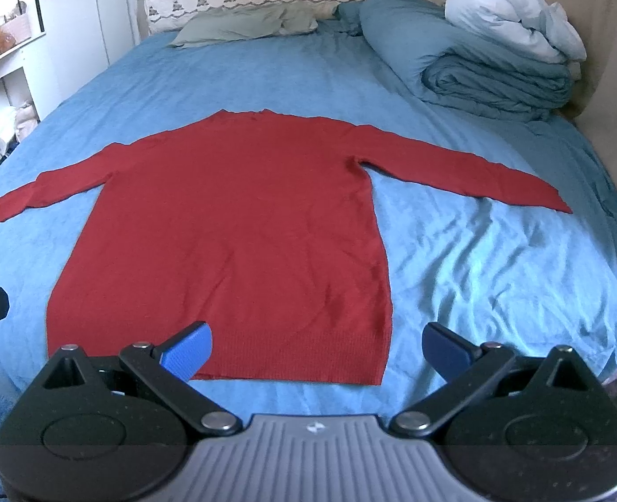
viewer distance to the spot at (x=394, y=30): 82.7 cm
distance camera to the spot at (x=578, y=126): 68.7 cm
depth of the spot at (x=175, y=203): 49.1 cm
